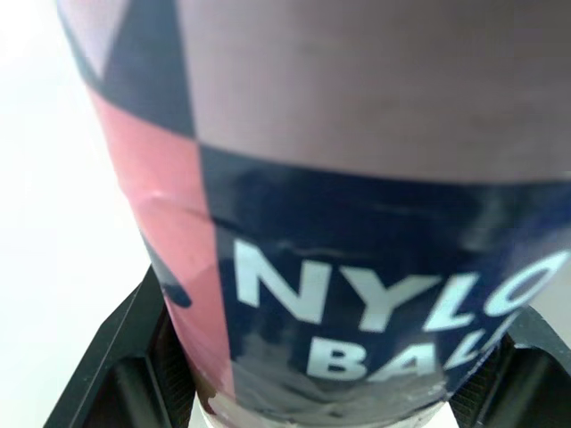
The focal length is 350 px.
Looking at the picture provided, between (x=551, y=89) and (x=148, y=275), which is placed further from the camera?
(x=148, y=275)

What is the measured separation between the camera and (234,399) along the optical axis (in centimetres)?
6.1

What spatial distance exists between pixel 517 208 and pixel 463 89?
0.051 feet

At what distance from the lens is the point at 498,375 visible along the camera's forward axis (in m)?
0.061

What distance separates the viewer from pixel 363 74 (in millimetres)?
32

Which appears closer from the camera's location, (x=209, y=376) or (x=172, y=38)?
(x=172, y=38)

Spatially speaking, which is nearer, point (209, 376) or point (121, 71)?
point (121, 71)

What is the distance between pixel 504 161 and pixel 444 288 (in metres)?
0.017

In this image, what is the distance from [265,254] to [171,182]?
1.4 centimetres

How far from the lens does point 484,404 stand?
0.064m

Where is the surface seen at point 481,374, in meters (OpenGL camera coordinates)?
(0.035, -0.030, -0.063)

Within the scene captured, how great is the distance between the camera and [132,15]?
34mm

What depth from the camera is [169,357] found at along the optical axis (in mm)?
63

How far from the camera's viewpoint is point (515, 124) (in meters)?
0.034

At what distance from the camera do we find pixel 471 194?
0.121 ft

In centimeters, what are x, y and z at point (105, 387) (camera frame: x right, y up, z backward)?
(-2.9, -2.8, -5.6)

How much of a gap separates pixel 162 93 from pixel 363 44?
21mm

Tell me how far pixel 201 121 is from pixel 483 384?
0.066 meters

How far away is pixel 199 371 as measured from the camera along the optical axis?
6.2cm

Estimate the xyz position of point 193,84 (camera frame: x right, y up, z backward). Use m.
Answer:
(-0.009, 0.013, -0.035)
